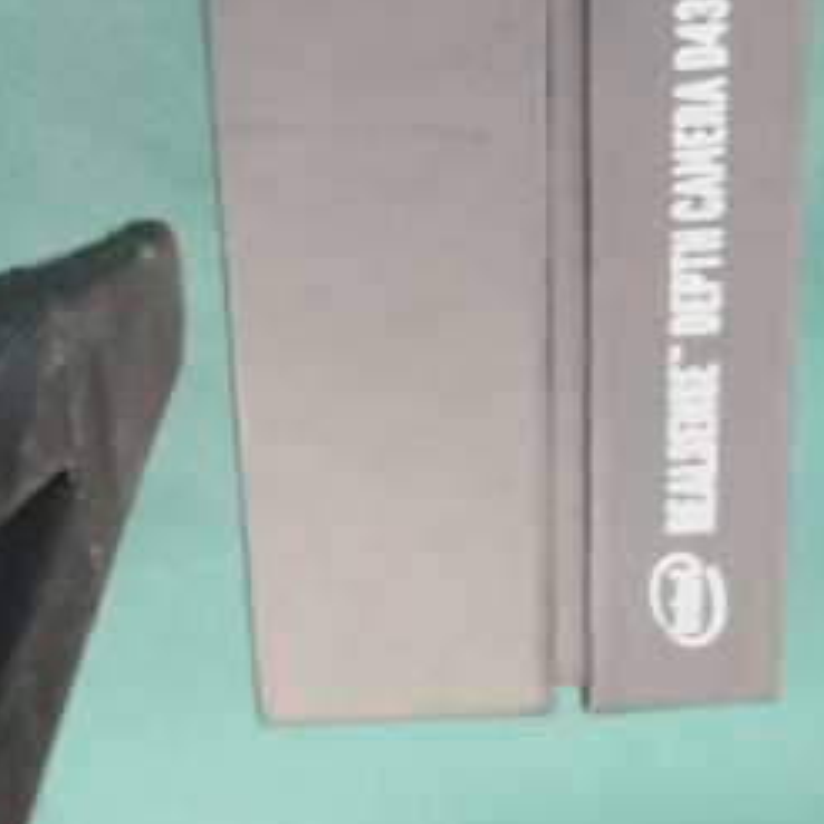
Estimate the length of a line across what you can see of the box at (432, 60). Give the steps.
Real size ~ 5.3 cm
Edges: (212, 60), (802, 60)
Apparent size = 802 - 212 = 590 px
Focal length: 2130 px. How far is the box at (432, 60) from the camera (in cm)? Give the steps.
Depth = focal length * real size / apparent size = 2130 * 5.3 / 590 = 19.1 cm
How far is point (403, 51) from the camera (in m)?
0.19
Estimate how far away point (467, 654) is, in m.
0.22
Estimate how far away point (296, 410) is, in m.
0.21
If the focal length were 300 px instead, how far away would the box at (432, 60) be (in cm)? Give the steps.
Depth = focal length * real size / apparent size = 300 * 5.3 / 590 = 2.7 cm
